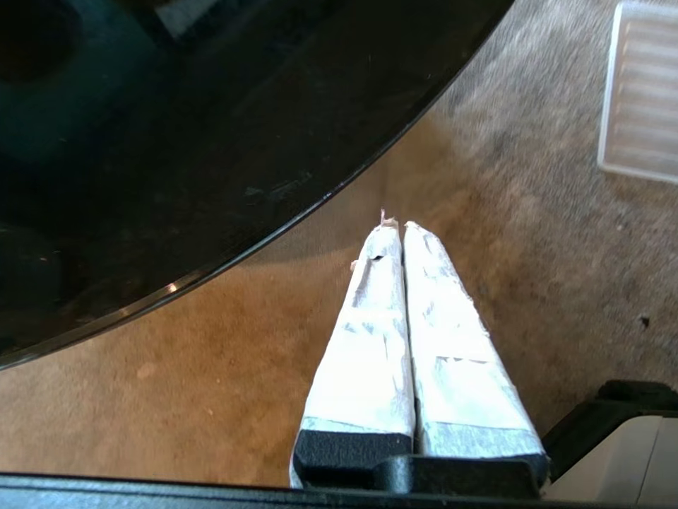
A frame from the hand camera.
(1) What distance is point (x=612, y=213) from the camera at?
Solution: Estimated at 64.2 centimeters.
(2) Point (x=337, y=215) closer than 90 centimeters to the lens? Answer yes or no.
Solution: Yes.
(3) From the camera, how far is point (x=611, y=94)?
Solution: I'd say 66.4 centimeters.
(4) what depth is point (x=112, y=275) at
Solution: I'd estimate 22.1 centimeters.
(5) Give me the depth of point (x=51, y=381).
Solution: Point (x=51, y=381) sits about 64.7 centimeters away.
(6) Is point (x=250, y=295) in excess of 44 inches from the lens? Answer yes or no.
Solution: No.
